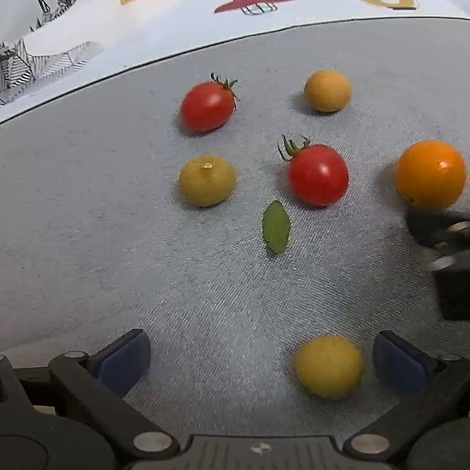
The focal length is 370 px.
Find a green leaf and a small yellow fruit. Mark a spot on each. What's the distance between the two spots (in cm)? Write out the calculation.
Green leaf: at (274, 219), depth ≈ 18.7 cm
Small yellow fruit: at (208, 178), depth ≈ 18.2 cm
Gap across the image ≈ 3.9 cm
Depth gap = 18.7 - 18.2 = 0.5 cm
Distance = √(gap across the image² + depth gap²) = √(3.9² + 0.5²) = 3.9 cm
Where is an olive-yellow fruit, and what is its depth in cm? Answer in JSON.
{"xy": [327, 90], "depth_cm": 21.0}
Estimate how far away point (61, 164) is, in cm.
21.7
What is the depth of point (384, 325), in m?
0.159
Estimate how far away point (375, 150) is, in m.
0.207
